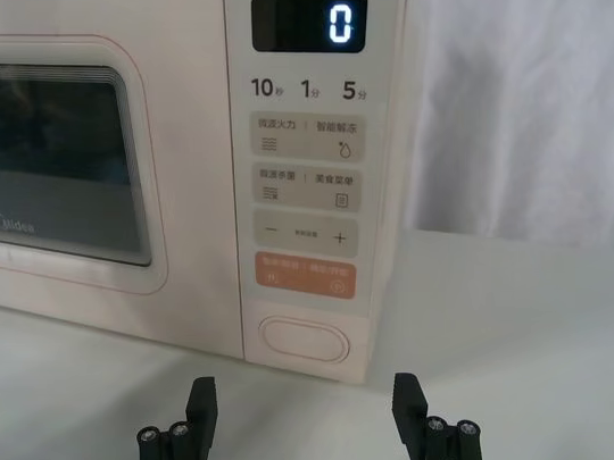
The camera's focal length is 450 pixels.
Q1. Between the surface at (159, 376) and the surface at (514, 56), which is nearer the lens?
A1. surface at (159, 376)

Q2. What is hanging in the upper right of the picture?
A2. A white curtain or cloth

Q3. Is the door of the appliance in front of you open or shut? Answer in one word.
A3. Shut

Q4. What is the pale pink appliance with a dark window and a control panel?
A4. A microwave oven

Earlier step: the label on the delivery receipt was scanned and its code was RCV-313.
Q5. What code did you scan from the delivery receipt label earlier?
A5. The code scanned from the delivery receipt label was RCV-313.

